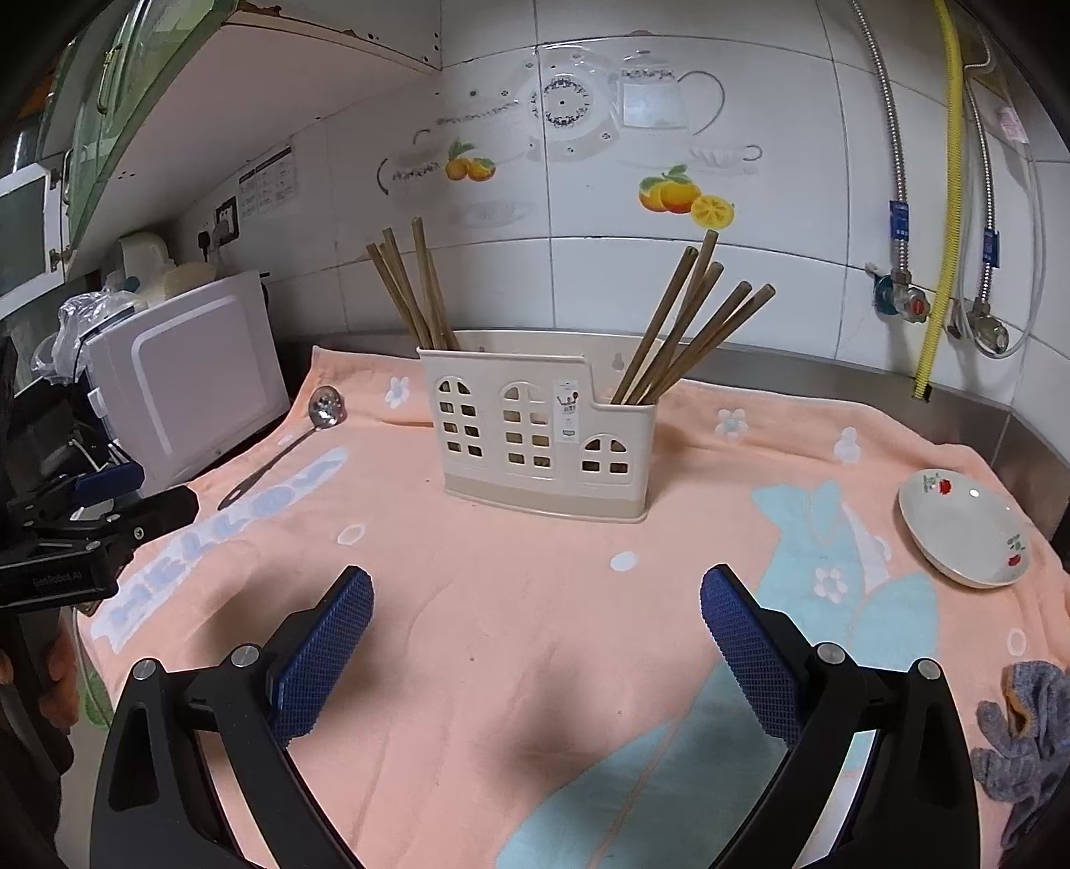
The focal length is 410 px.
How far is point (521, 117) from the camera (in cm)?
34.0
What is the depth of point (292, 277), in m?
0.55
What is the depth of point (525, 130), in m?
0.35
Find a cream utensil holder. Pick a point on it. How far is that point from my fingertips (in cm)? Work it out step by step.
Where the fingertips would meet: pixel (537, 568), depth ≈ 12.9 cm
Cream utensil holder: pixel (525, 432), depth ≈ 32.1 cm
Ahead = object depth − fingertip depth = 32.1 − 12.9 = 19.2 cm
Right of the fingertips ≈ -0.7 cm
Down from the fingertips ≈ -5.4 cm
Total distance = √(ahead² + right² + down²) = √(19.2² + (-0.7)² + (-5.4)²) = 20.0 cm
